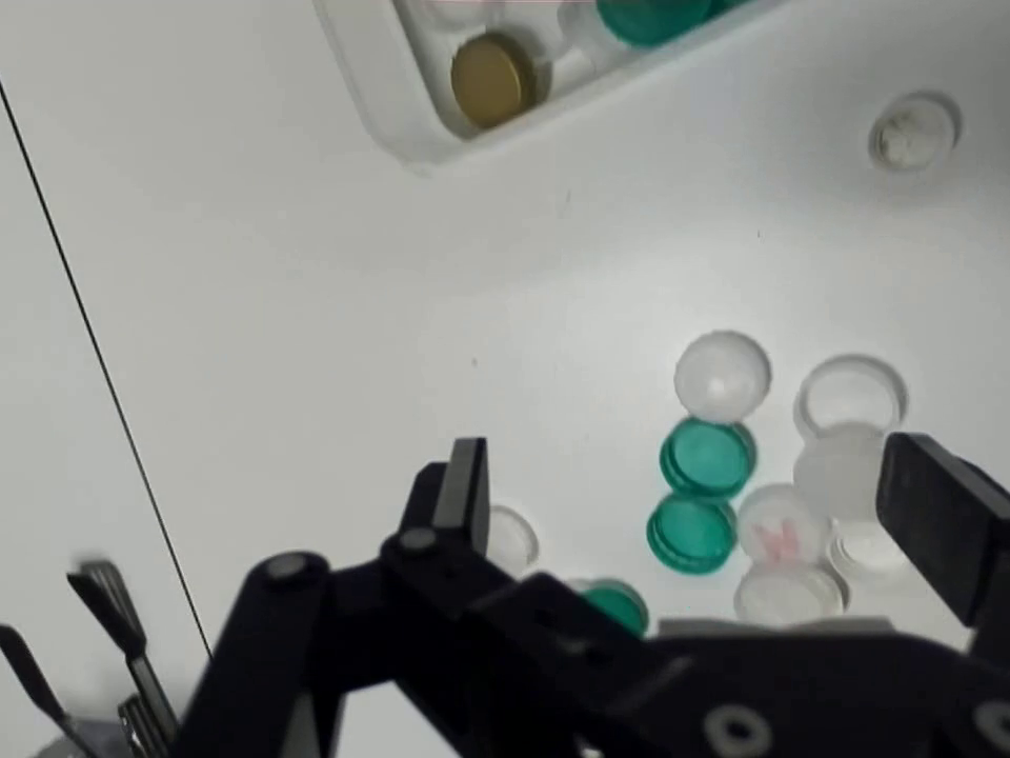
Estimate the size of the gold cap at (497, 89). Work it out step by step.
True span ≈ 3.4 cm
Edge pixels: (473, 39), (512, 118)
Span in the image = √((512 - 473)² + (118 - 39)²) = 88 px
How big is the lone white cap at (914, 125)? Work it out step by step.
True span ≈ 2.7 cm
Edge pixels: (914, 92), (914, 171)
Span in the image = 171 - 92 = 79 px
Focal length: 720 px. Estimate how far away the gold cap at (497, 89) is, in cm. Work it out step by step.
Distance = focal length · true span / span in the image = 720 · 3.4 / 88 = 27.8 cm
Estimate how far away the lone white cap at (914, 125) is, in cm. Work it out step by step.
Distance = focal length · true span / span in the image = 720 · 2.7 / 79 = 24.6 cm
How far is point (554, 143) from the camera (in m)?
0.314
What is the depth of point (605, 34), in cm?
28.5
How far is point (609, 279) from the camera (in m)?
0.324
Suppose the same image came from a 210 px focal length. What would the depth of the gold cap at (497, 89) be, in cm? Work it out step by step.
Distance = focal length · true span / span in the image = 210 · 3.4 / 88 = 8.1 cm
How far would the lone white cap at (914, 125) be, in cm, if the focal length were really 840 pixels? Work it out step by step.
Distance = focal length · true span / span in the image = 840 · 2.7 / 79 = 28.7 cm
